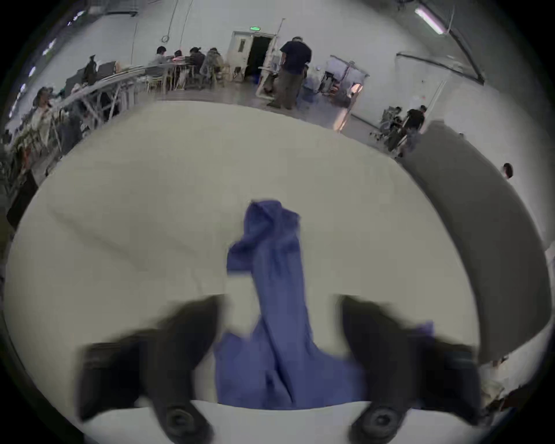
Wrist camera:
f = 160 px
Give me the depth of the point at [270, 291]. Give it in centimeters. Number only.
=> 21.0
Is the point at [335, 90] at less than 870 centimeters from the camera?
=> yep
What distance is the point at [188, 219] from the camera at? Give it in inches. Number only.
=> 10.8
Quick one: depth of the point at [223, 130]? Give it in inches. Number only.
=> 20.9
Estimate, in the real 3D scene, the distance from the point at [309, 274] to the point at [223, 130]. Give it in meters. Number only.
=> 0.564
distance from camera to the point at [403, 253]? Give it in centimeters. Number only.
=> 36.5
